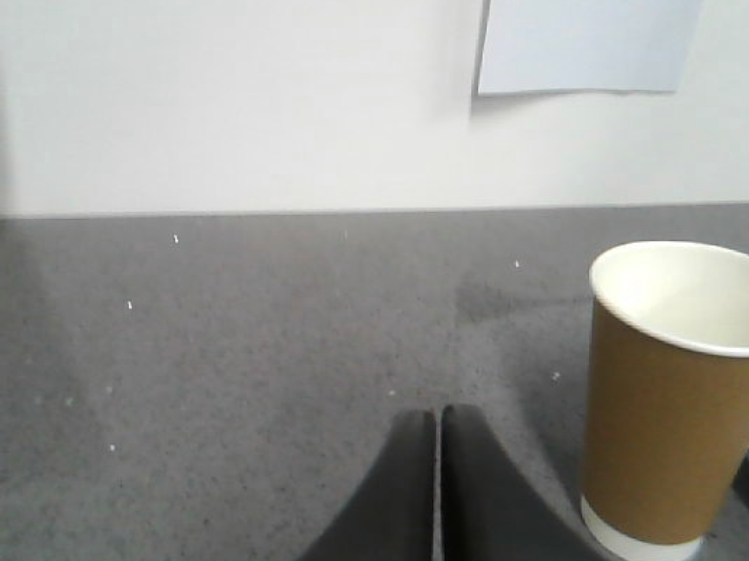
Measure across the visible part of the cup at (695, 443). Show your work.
Physical size ≈ 14.1 cm
Endpoints: (691, 554), (704, 245)
Apparent size = sqrt((704 - 691)^2 + (554 - 245)^2) = 309 px
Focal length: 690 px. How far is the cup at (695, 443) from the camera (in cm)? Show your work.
Depth = focal length * physical size / apparent size = 690 * 14.1 / 309 = 31.5 cm
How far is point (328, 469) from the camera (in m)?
0.355
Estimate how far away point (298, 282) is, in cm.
52.4
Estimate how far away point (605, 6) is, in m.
0.597
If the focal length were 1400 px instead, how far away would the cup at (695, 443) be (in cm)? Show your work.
Depth = focal length * physical size / apparent size = 1400 * 14.1 / 309 = 63.9 cm
